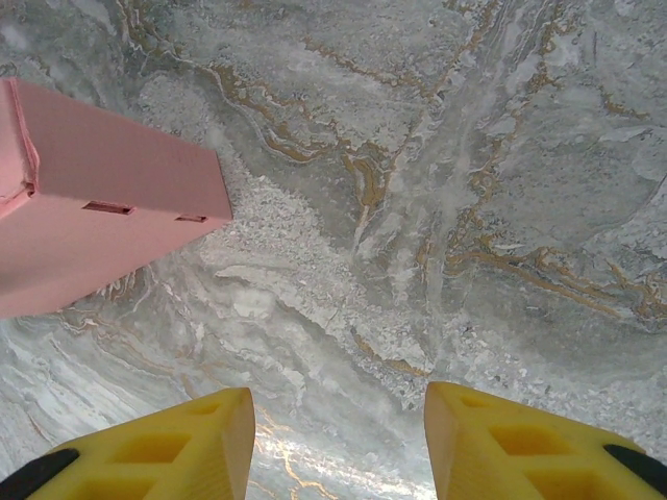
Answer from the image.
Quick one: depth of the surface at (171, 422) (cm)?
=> roughly 7.4 cm
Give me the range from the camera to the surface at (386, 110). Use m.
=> roughly 0.187 m
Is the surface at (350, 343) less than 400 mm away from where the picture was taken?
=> yes
